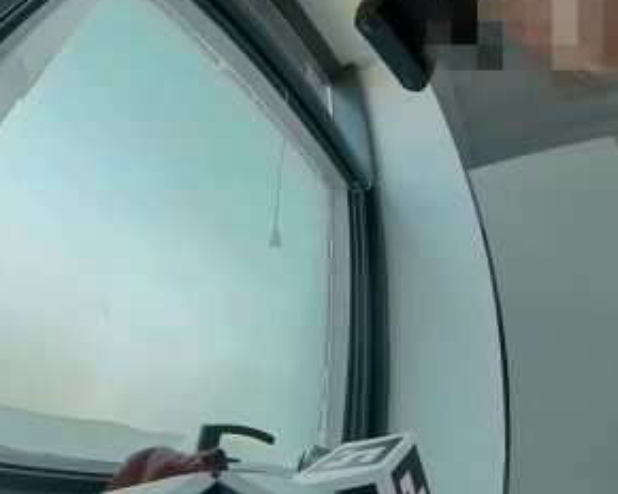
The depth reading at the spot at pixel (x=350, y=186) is 94.4 cm.
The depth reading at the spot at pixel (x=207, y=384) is 38.6 cm.
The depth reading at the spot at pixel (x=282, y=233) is 66.3 cm.
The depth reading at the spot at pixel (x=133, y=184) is 36.4 cm.
